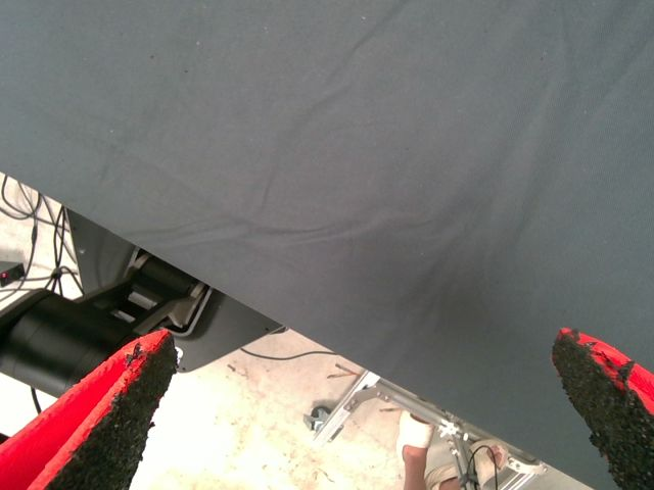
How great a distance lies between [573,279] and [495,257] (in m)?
0.067

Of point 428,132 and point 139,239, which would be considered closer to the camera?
point 428,132

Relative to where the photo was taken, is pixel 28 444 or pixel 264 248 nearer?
pixel 28 444

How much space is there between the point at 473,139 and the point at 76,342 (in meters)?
0.563

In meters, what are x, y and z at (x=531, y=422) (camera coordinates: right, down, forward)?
(0.184, 0.170, 0.360)

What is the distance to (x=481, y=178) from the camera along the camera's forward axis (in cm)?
29.2

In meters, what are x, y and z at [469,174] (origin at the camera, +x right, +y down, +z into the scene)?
(0.101, -0.049, 0.291)

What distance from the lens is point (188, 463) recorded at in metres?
1.458

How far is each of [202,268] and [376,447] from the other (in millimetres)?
1387

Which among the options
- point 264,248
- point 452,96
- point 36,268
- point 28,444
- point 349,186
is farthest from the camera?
point 36,268

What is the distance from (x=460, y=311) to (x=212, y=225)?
0.218 meters

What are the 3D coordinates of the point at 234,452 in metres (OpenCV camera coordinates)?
(-0.369, 0.797, 1.454)

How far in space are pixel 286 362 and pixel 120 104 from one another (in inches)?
47.30

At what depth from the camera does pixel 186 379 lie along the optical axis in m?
1.379

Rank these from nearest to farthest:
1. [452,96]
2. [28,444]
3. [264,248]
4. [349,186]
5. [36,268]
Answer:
[28,444], [452,96], [349,186], [264,248], [36,268]

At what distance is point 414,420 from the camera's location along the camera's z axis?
4.423 ft

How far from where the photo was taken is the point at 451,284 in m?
0.322

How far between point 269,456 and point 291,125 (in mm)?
1494

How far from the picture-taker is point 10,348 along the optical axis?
19.97 inches

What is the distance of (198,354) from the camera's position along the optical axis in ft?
3.456

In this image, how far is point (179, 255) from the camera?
0.330 m

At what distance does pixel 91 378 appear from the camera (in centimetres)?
7.5
